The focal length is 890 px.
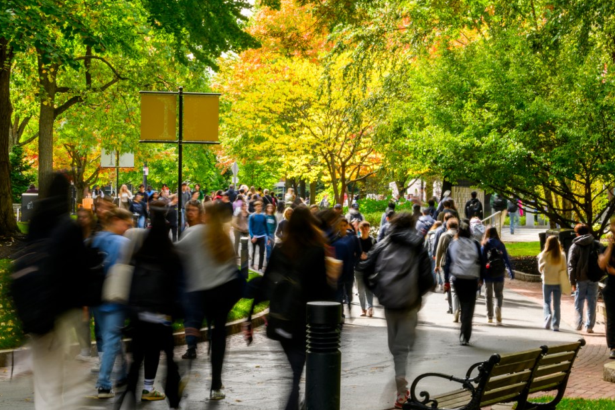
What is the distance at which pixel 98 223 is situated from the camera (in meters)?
11.2

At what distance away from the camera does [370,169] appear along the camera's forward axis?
42.5 meters

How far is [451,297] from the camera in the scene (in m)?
17.1

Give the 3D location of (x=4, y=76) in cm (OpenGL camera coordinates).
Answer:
(-715, 303, -2089)

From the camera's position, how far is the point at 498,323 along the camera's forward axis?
15698 mm

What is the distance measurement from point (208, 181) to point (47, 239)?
6992 cm

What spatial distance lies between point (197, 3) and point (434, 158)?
7.80m

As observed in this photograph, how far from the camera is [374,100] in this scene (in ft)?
104

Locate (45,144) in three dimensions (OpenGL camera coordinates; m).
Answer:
(-7.82, 1.81, -26.39)

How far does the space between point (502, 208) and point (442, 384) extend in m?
27.2

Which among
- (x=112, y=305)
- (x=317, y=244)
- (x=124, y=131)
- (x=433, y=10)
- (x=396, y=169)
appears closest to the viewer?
(x=317, y=244)

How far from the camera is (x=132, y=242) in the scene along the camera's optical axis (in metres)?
8.15

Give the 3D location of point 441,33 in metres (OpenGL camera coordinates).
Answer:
(3.82, 4.91, -25.50)

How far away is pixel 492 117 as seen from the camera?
22.5m

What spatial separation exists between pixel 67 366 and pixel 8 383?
4.62 m

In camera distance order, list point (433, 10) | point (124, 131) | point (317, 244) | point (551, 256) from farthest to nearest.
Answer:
point (124, 131) → point (433, 10) → point (551, 256) → point (317, 244)

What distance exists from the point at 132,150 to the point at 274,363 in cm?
2150

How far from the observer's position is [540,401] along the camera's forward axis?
8.44 m

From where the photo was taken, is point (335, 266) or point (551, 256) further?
point (551, 256)

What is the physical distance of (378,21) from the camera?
24.5 m

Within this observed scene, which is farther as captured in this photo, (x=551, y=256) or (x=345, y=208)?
(x=345, y=208)

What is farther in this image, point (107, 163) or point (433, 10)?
point (107, 163)

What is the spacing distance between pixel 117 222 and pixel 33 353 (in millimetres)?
3981
